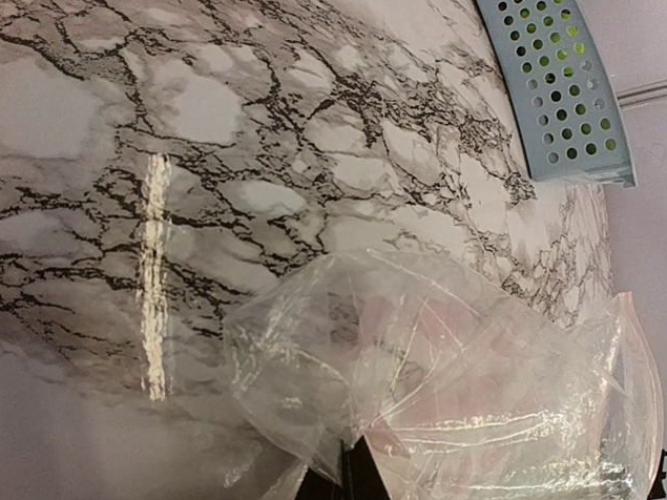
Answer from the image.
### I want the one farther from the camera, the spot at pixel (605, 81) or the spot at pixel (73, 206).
the spot at pixel (605, 81)

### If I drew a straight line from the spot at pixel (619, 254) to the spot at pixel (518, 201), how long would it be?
approximately 0.626 metres

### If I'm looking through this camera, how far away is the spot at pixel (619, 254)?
approximately 0.600 metres

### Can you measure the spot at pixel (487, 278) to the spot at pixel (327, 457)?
approximately 0.137 metres

